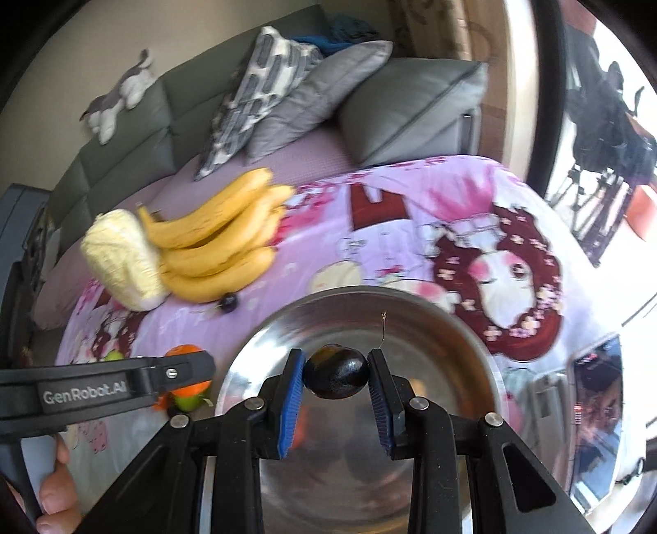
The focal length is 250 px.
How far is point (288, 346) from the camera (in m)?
0.23
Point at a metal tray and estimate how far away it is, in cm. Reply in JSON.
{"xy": [336, 481], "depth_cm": 15.8}
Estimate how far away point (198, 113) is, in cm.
74.7
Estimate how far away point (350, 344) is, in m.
0.22
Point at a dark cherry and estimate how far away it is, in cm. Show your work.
Pixel: (336, 371)
Edge pixels: (328, 399), (343, 346)
Apparent size = √((343 − 328)² + (399 − 346)²) = 55 px
Physical size ≈ 2.5 cm
Distance = focal length × physical size ÷ apparent size = 250 × 2.5 ÷ 55 = 11.4 cm
